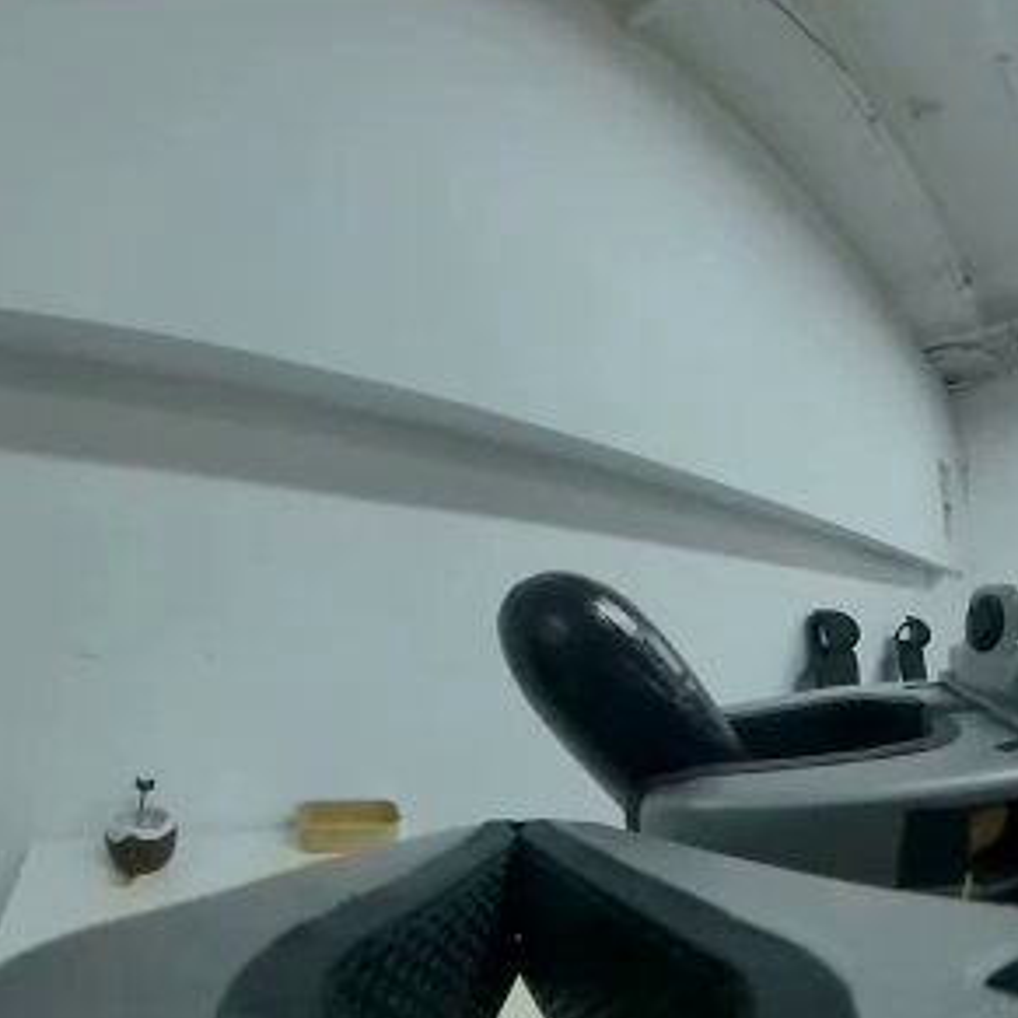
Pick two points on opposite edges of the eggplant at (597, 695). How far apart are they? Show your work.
True size ≈ 3.9 cm
Edge pixels: (553, 729), (671, 641)
Apparent size = √((671 − 553)² + (729 − 641)²) = 147 px
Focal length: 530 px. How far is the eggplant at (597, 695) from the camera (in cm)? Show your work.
Depth = focal length × true size / apparent size = 530 × 3.9 / 147 = 14.1 cm
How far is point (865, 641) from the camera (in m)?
2.372
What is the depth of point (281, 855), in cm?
73.9
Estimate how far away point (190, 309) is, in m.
0.677
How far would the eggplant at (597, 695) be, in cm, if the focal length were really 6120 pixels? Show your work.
Depth = focal length × true size / apparent size = 6120 × 3.9 / 147 = 162.4 cm
